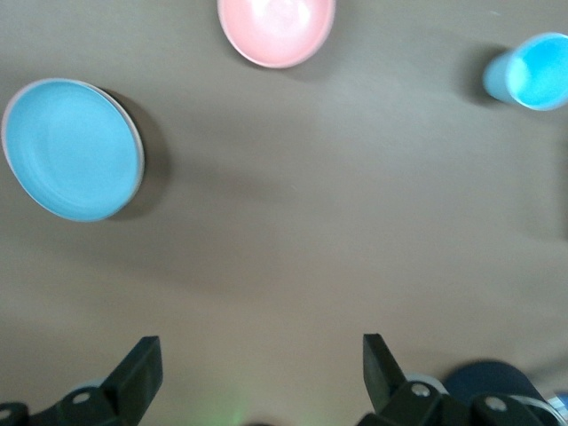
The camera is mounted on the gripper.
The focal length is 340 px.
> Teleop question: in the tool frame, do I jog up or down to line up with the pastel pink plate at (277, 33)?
Go up.
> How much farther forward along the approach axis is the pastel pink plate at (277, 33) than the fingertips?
Looks like 32.3 cm.
